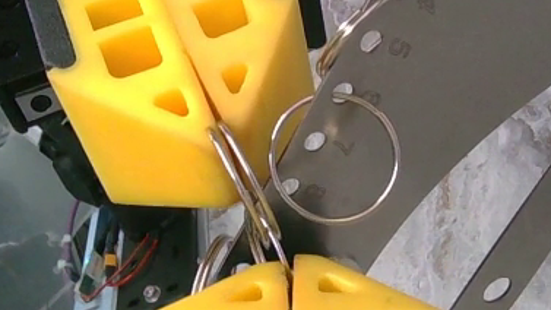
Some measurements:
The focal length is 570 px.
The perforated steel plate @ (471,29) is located 2.2 inches from the end effector's fingertips.
